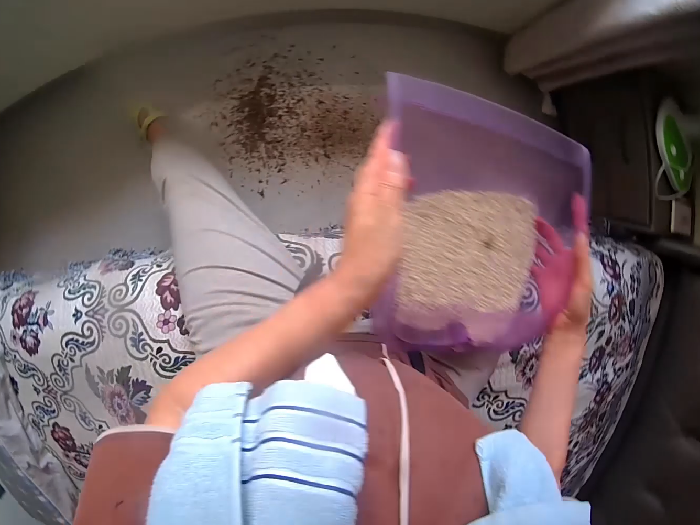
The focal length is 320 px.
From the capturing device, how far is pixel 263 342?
0.251 meters

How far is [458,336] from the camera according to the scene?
341 mm

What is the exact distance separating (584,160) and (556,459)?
0.348m

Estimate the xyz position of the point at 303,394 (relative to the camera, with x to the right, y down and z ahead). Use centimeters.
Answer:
(-2.7, 7.8, 17.9)

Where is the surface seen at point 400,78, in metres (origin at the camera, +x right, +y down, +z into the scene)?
(0.048, -0.162, 0.248)

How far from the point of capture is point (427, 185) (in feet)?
1.032

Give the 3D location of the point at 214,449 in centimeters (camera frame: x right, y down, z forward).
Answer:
(-7.9, 11.2, 15.8)

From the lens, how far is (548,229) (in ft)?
1.121

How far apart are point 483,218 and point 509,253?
0.176ft

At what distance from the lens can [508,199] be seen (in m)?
0.327

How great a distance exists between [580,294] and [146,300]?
1.996 ft

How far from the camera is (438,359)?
0.403 meters

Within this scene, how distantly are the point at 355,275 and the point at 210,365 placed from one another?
15.0 centimetres

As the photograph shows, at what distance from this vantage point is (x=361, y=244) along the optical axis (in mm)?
241

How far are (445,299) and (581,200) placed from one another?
8.08 inches

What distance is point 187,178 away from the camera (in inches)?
17.18

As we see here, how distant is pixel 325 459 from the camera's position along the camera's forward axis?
0.469 feet
